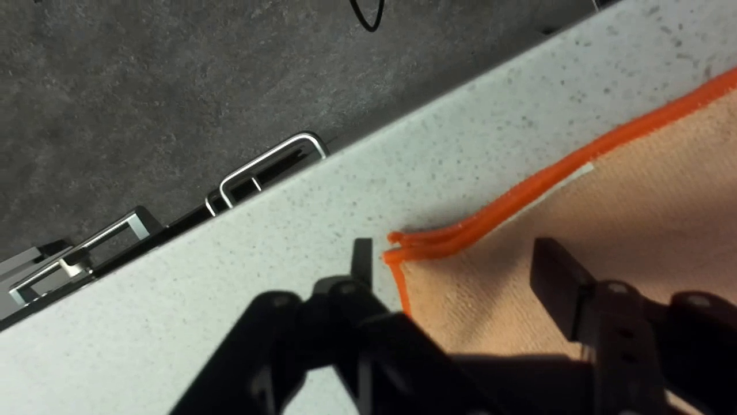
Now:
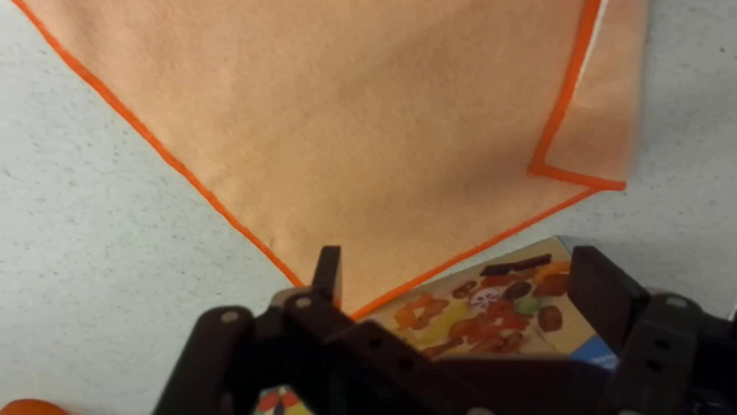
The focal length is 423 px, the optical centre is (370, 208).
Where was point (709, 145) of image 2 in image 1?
out of view
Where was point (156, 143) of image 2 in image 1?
out of view
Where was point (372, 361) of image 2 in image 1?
on the gripper
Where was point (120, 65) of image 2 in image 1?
out of view
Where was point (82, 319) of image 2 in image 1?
out of view
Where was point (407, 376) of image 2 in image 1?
on the gripper
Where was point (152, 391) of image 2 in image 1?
out of view
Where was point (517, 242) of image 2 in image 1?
out of view
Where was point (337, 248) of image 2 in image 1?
on the gripper
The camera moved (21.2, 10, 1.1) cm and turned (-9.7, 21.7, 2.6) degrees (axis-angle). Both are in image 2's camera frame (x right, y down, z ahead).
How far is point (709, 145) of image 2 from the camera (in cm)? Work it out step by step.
Match in image 1: out of view, so can't triangulate
Depth ≈ 25.3 cm
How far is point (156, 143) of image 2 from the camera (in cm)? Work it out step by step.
Match in image 1: out of view, so can't triangulate
Depth ≈ 23.2 cm
